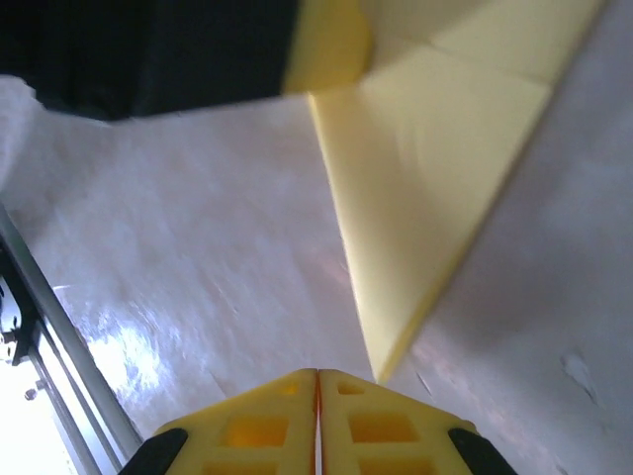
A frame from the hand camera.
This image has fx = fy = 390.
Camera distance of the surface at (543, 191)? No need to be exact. The camera is separated from the surface at (543, 191) by 10 centimeters.
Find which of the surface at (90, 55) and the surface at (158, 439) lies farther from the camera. Between the surface at (90, 55) and the surface at (158, 439), the more distant from the lens is the surface at (90, 55).
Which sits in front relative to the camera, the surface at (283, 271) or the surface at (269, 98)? Between the surface at (283, 271) and the surface at (269, 98), the one more in the foreground is the surface at (269, 98).
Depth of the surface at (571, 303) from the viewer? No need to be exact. From where the picture was taken, the surface at (571, 303) is about 10 centimeters away.
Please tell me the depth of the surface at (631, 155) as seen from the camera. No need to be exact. Looking through the camera, the surface at (631, 155) is about 9 centimeters away.
